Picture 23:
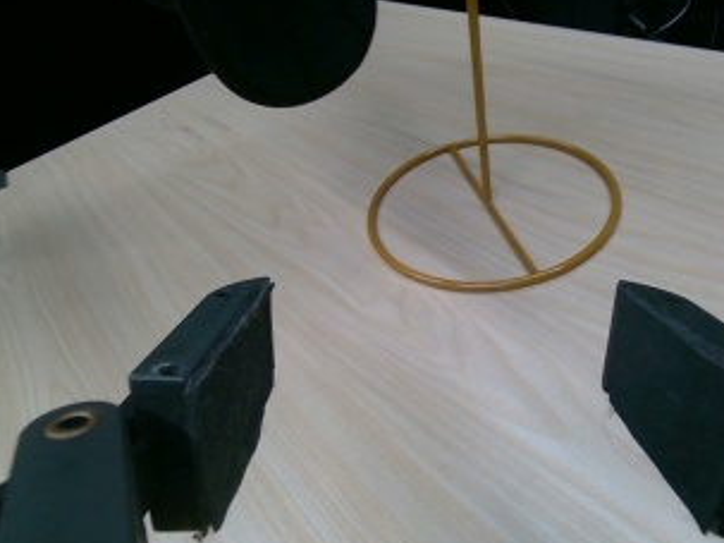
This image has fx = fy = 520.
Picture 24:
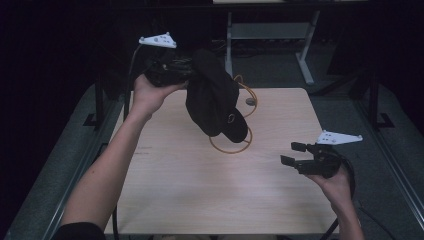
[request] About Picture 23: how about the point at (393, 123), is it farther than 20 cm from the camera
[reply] yes
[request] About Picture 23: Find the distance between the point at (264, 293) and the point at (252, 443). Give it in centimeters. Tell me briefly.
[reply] Estimated: 2.6 cm.
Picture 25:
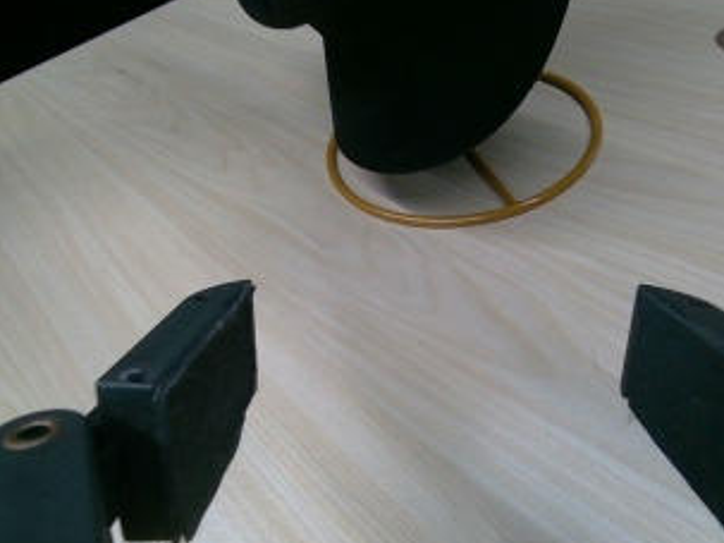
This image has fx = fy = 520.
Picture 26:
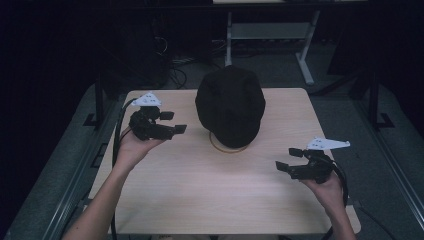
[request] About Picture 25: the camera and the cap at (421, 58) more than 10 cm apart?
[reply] yes
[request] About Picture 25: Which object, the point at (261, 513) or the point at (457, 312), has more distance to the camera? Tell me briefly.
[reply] The point at (457, 312) is further away.
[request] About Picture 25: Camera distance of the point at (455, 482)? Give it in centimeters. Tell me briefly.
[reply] The depth is 17.5 cm.
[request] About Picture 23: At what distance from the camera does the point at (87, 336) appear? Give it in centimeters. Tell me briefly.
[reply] It's 33.6 cm away.
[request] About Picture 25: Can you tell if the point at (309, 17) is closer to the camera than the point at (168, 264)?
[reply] yes
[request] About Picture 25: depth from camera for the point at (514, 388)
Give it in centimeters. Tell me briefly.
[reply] That's 19.2 cm.
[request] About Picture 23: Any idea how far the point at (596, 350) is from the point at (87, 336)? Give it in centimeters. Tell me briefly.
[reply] Around 30.0 cm.
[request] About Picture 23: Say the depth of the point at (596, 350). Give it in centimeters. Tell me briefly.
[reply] Roughly 23.8 cm from the viewpoint.
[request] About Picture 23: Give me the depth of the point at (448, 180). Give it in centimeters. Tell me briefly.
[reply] Its depth is about 36.5 cm.
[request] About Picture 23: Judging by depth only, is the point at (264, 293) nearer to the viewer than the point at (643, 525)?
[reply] yes
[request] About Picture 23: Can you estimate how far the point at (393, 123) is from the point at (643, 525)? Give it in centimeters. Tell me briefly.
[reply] That's roughly 35.1 cm.
